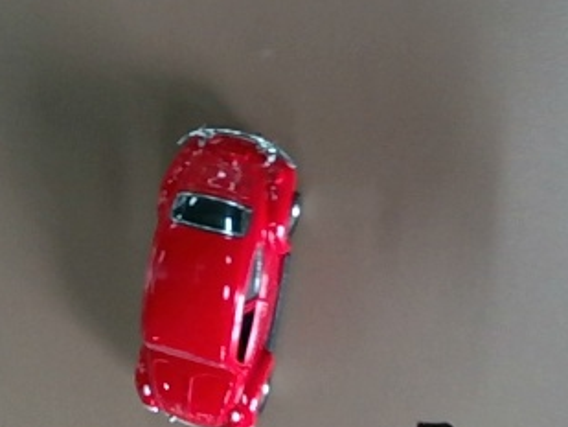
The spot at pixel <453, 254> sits 23.0 cm from the camera.
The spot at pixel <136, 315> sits 26.6 cm from the camera.
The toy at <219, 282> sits 21.4 cm from the camera.
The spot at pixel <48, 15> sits 24.1 cm from the camera.
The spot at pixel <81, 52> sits 24.1 cm from the camera.
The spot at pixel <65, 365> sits 28.0 cm from the camera.
